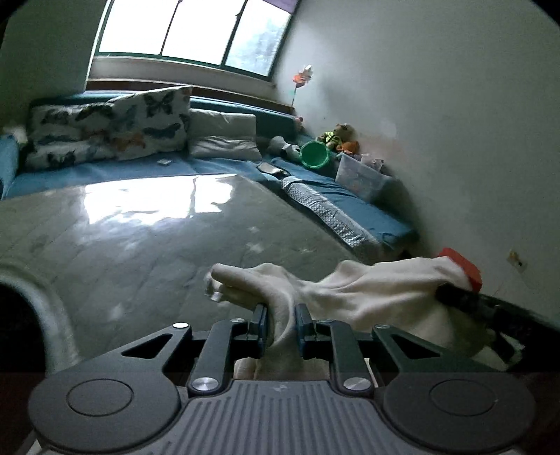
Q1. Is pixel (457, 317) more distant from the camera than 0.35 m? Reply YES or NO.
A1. NO

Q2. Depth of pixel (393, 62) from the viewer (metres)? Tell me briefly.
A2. 1.50 m from the camera.

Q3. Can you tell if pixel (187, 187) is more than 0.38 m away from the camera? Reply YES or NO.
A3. YES

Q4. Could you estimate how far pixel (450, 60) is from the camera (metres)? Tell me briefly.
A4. That's 1.16 m.

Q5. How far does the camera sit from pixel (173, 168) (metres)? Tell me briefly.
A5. 1.31 m from the camera.

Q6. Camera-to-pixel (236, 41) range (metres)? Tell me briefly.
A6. It's roughly 2.03 m from the lens.

